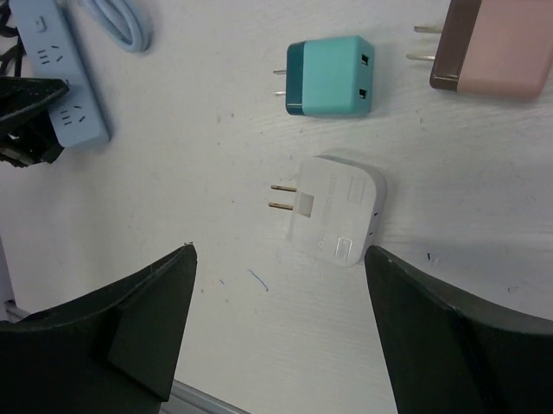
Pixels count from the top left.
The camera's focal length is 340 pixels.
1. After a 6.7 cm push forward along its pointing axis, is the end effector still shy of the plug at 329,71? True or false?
true
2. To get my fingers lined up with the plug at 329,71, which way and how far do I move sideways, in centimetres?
Roughly 2.6 cm right for the plug at 329,71.
